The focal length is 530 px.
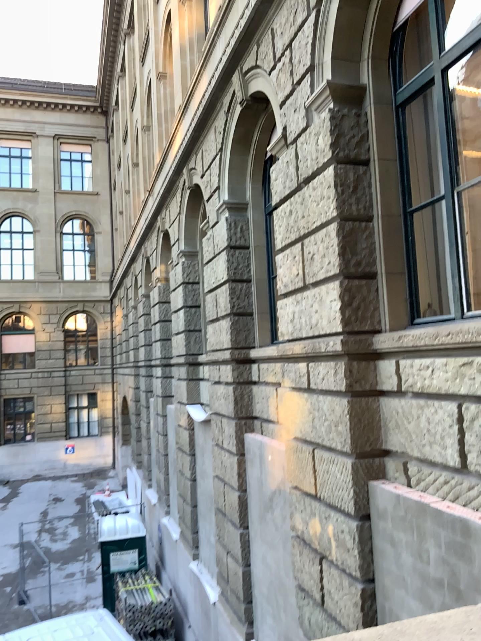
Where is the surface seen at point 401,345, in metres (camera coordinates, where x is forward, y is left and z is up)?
(4.25, -1.29, -0.25)

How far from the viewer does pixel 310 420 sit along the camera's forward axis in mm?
4918

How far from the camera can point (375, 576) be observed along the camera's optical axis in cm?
434

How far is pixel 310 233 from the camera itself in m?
4.89

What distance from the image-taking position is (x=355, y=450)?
15.0 ft

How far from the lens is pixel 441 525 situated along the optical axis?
11.5ft

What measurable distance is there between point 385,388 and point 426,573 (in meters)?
1.39

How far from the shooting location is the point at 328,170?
188 inches

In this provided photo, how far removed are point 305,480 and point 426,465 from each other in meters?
1.32

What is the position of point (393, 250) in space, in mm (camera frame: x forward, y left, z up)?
(4676, -1347, 553)

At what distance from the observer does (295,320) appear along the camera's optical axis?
16.3 ft

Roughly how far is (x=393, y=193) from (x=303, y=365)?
1744 mm

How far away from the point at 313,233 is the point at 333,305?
2.27 feet

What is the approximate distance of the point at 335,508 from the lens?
15.6 feet

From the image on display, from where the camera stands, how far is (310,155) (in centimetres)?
493

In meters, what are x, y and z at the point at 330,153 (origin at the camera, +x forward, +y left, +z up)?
(4.76, -0.81, 1.43)
